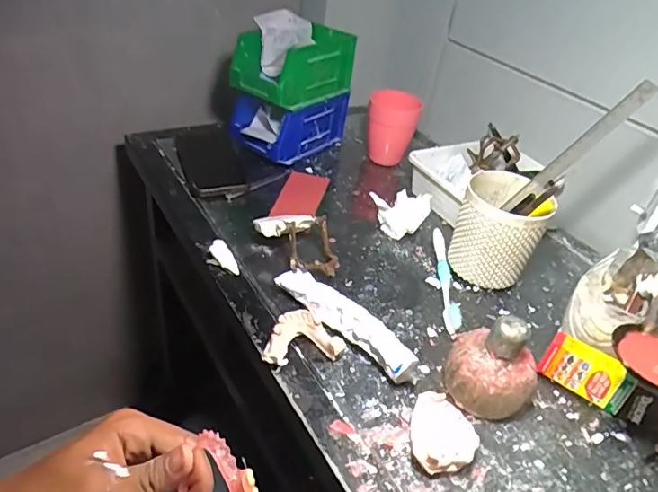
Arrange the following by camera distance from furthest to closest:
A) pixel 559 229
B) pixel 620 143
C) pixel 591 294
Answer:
1. pixel 559 229
2. pixel 620 143
3. pixel 591 294

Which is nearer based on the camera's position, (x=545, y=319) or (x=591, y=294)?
(x=591, y=294)

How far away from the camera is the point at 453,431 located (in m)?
0.41

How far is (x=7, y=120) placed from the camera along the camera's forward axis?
74.8 centimetres

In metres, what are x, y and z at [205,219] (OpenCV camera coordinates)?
(-0.155, -0.033, 0.628)

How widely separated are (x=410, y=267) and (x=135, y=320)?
660 millimetres

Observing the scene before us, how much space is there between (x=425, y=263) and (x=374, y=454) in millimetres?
259

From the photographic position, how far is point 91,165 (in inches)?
32.37

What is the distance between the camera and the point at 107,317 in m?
1.00

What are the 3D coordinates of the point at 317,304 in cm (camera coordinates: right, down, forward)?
(-1.1, 6.0, 50.7)

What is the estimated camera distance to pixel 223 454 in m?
0.30

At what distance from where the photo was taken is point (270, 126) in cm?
71.7

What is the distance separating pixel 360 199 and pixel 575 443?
0.39 meters

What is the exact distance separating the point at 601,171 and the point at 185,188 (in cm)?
55.0

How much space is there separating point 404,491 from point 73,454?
23.7 cm

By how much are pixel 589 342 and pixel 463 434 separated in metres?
0.18

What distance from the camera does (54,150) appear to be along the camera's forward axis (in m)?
0.77

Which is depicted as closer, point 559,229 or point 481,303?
point 481,303

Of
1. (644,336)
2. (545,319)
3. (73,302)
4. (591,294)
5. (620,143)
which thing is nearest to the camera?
(644,336)

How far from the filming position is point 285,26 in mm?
688

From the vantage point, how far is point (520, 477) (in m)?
0.41

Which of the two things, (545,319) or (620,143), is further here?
(620,143)

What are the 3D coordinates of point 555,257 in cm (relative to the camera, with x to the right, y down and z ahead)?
(29.7, 1.5, 65.4)
